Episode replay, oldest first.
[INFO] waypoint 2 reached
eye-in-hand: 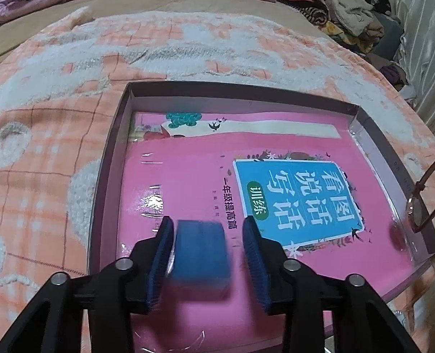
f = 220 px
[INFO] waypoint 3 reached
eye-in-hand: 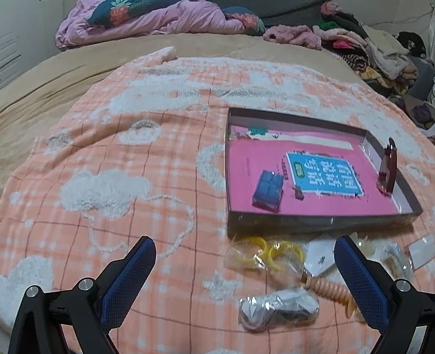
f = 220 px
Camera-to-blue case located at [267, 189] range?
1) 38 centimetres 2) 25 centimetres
2) 25 centimetres
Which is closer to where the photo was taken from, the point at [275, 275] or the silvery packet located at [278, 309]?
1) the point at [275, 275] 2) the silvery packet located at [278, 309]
2) the silvery packet located at [278, 309]
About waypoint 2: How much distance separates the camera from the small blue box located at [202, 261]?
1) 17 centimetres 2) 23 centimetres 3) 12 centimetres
3) 12 centimetres
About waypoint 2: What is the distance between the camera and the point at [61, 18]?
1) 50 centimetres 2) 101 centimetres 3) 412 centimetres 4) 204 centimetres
1) 50 centimetres
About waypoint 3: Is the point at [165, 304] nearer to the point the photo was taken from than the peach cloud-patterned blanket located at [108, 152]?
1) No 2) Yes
2) Yes
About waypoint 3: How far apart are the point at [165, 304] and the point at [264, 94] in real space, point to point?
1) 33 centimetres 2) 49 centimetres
2) 49 centimetres
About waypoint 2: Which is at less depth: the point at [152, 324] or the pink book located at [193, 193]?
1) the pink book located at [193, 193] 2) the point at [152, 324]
2) the point at [152, 324]
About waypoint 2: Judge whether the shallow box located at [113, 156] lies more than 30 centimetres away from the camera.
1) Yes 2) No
2) No
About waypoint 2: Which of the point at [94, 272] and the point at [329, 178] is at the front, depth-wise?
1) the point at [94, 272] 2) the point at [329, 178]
1) the point at [94, 272]
